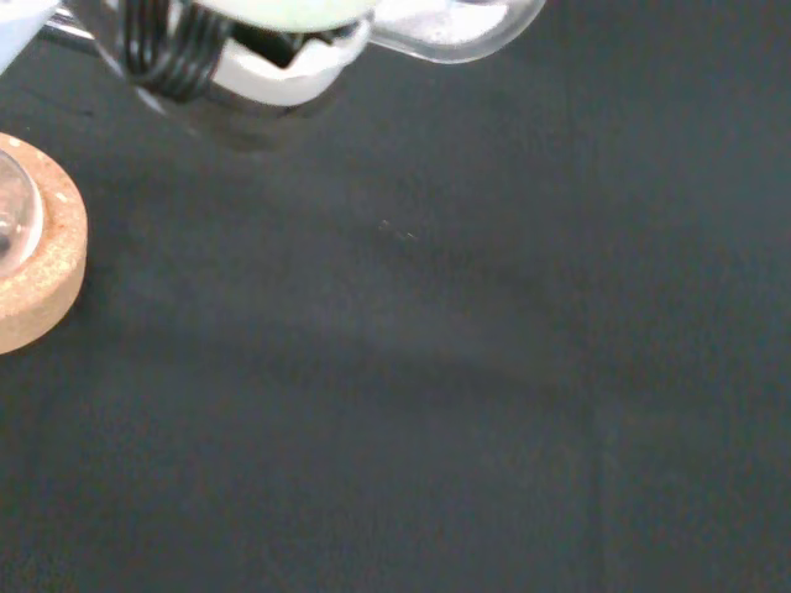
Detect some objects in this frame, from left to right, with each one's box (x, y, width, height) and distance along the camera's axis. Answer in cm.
round cork coaster: [0, 133, 88, 222], 25.8 cm
clear glass: [0, 151, 43, 127], 25.9 cm

